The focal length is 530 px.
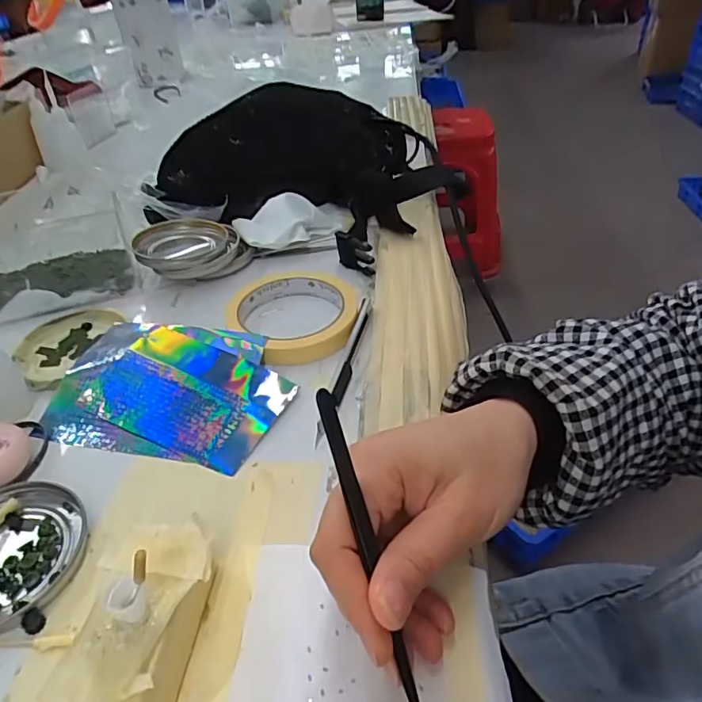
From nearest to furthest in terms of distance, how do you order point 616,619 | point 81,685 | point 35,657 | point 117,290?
point 81,685 → point 35,657 → point 616,619 → point 117,290

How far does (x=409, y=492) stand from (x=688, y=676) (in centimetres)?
17.2

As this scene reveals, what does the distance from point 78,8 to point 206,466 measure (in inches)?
51.49

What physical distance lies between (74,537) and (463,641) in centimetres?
19.6

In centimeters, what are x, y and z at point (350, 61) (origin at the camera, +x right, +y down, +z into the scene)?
(-0.1, -68.2, 125.9)

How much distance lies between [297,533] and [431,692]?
0.093 metres

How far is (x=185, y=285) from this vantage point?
45.1 centimetres

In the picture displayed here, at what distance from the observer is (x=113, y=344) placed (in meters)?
0.373

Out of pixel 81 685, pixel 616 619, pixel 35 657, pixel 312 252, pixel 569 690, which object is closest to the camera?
pixel 81 685

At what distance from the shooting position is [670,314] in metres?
0.350

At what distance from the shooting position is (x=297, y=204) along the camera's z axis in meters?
0.509

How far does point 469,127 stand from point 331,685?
1.844 meters

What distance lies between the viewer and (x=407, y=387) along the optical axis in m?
0.339

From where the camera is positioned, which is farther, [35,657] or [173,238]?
[173,238]

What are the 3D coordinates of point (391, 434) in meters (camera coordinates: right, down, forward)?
(0.017, 0.036, 0.229)

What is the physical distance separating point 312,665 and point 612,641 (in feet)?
0.797

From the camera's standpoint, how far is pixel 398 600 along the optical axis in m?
0.183

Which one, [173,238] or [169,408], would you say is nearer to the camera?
[169,408]

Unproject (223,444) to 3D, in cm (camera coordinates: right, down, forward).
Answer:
(-7.5, 5.5, 31.3)

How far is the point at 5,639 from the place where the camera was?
23.5cm

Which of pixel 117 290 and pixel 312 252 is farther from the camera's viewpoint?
pixel 312 252

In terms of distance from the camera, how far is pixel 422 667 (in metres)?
0.214

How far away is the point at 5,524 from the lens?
10.95 inches
